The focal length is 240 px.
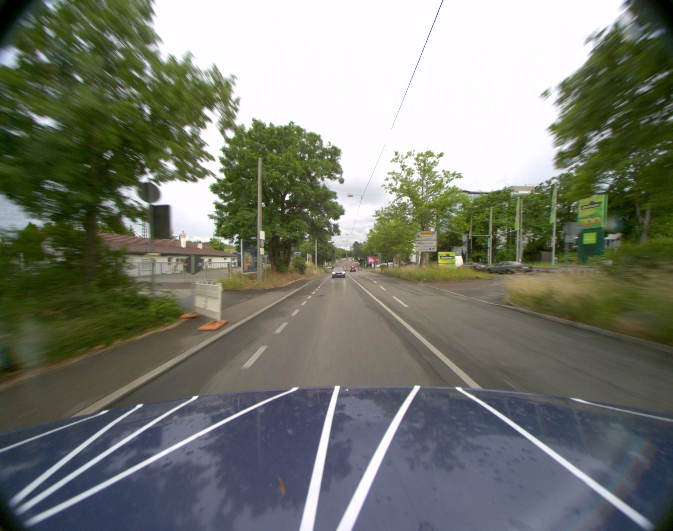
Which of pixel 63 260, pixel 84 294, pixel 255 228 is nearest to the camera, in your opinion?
pixel 84 294

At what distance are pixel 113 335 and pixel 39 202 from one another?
10.5 feet

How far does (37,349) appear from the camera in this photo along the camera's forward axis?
3823mm

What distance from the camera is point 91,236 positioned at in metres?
5.85

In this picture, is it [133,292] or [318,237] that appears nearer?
[133,292]

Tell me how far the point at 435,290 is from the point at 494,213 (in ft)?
103

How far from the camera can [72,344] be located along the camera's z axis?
167 inches

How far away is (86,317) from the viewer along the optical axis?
16.4ft

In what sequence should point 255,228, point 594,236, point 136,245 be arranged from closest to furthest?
1. point 255,228
2. point 594,236
3. point 136,245

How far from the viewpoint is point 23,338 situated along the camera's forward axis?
3.83 m

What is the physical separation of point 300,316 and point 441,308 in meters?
5.21

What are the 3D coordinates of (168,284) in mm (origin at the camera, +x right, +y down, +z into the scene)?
(-14088, 1349, 19681)

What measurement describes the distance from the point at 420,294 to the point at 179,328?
36.4 ft

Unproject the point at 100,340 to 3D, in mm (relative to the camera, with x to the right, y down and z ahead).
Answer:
(-4685, 1424, 4660)

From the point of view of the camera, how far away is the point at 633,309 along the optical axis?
205 inches

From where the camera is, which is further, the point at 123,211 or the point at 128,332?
the point at 123,211

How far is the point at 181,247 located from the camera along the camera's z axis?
3694 cm

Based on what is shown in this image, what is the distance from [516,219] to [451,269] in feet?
77.2

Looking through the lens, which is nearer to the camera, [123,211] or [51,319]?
[51,319]

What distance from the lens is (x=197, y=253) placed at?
35211 millimetres

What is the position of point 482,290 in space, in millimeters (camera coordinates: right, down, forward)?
(8300, 1297, 13562)

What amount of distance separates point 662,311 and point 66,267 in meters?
14.1

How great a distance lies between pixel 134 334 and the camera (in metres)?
5.40
